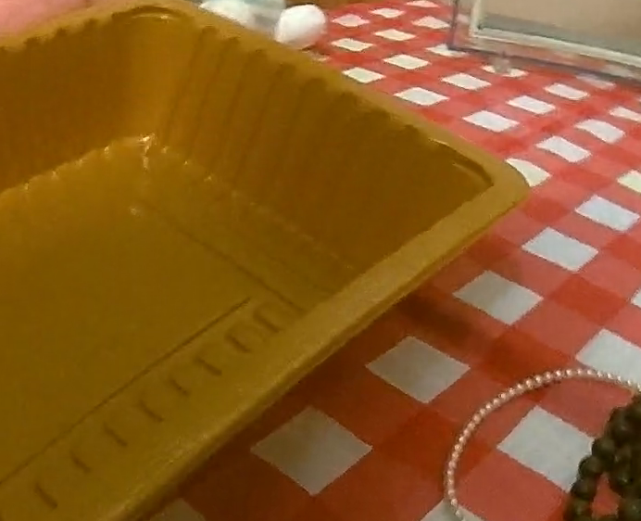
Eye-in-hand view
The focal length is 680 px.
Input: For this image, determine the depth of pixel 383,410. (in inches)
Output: 8.6 inches
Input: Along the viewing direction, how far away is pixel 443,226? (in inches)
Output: 8.6 inches
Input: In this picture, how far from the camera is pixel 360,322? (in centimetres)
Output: 17.7 centimetres
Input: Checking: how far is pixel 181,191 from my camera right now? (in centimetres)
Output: 30.9 centimetres
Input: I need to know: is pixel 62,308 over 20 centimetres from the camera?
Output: yes
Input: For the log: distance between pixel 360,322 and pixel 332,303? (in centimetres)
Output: 0.9 centimetres
